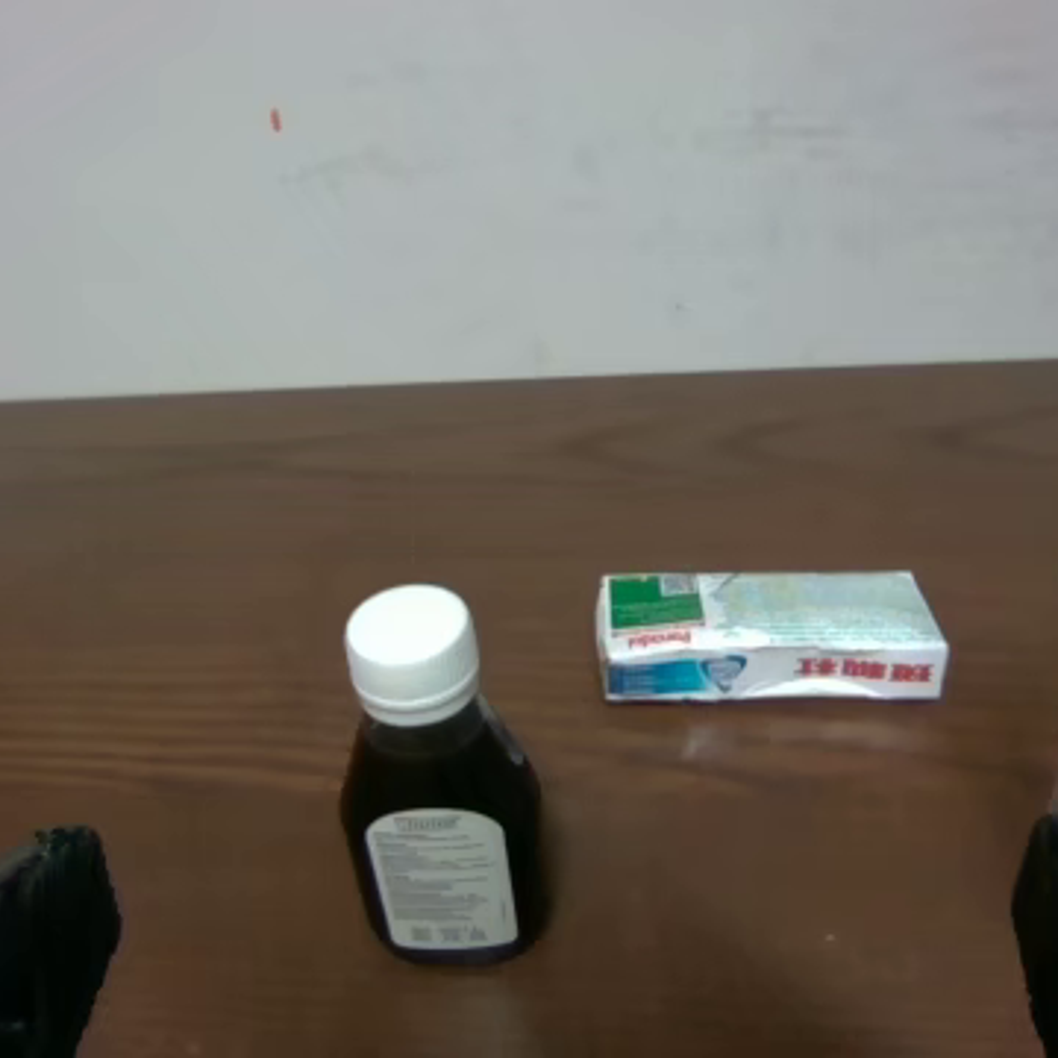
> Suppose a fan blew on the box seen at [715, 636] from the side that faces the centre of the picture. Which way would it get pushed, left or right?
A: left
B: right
B
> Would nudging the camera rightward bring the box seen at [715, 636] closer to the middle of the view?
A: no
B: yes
B
